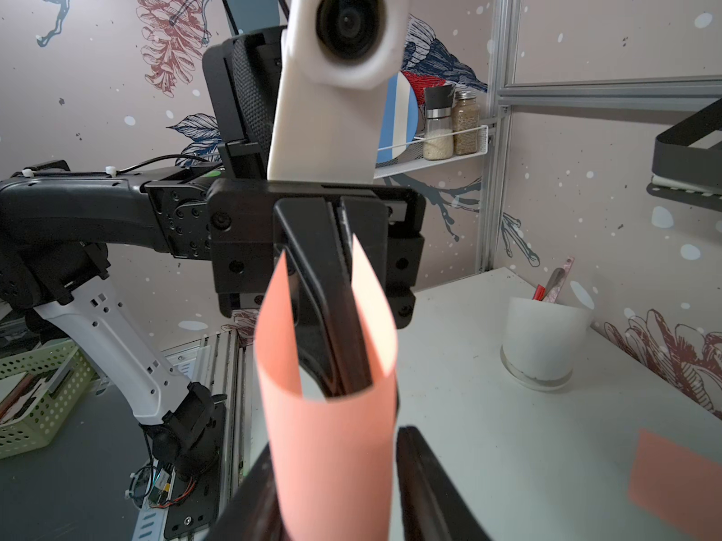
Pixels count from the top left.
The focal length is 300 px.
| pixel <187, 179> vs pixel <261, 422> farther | pixel <261, 422> |
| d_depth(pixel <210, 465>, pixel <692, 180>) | 0.15 metres |
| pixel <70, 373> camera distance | 0.62 metres |
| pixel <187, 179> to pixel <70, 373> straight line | 0.69 metres |
